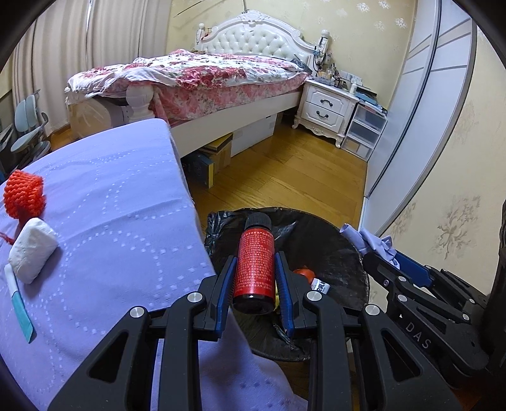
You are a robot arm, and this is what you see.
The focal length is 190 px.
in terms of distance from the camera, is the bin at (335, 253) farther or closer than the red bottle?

farther

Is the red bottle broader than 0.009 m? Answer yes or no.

yes

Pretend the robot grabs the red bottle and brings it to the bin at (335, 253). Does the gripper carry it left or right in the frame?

right

